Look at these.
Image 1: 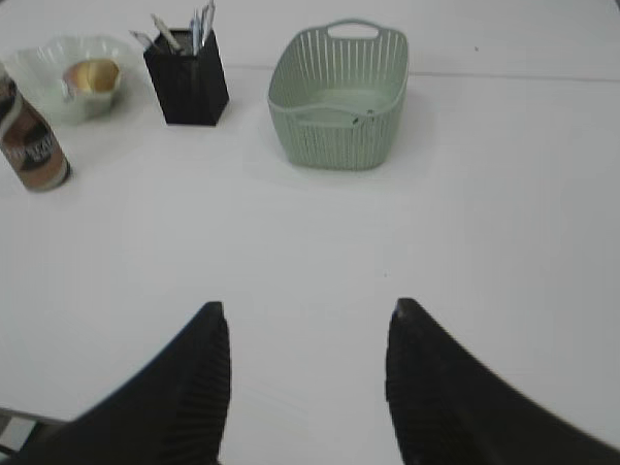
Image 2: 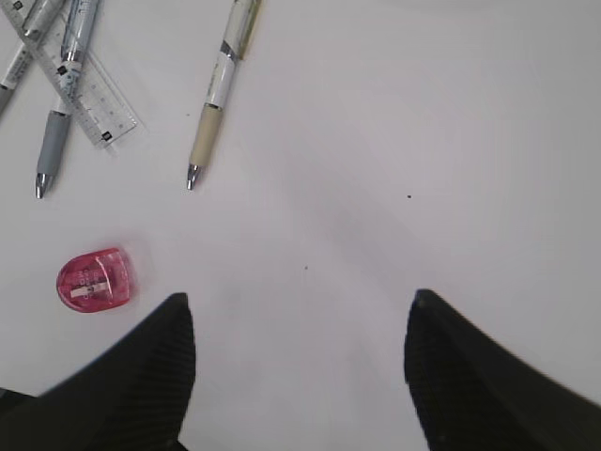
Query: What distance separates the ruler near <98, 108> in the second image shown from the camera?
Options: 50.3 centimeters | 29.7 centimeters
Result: 29.7 centimeters
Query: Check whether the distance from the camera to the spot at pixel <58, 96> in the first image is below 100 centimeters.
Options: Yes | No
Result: Yes
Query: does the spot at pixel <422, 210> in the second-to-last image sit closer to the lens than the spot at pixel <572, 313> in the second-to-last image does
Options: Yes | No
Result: No
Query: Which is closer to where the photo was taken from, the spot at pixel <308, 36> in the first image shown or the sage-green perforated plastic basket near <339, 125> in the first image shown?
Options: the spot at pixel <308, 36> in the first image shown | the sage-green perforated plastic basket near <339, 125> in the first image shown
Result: the sage-green perforated plastic basket near <339, 125> in the first image shown
